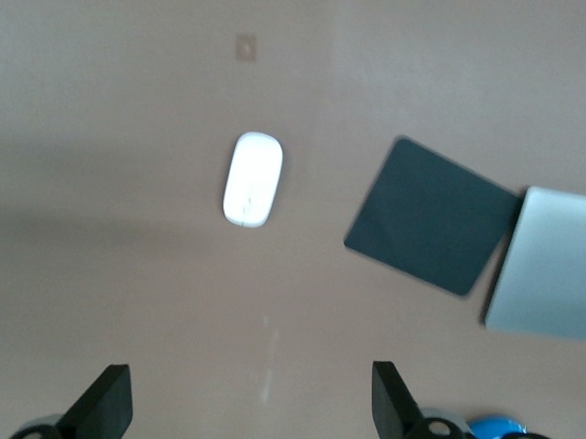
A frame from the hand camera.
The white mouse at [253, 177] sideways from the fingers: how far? 2.1cm to the left, more or less.
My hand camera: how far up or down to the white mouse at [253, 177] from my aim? 8.0cm up relative to the gripper axis.
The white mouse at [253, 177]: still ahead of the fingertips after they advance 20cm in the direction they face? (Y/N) Y
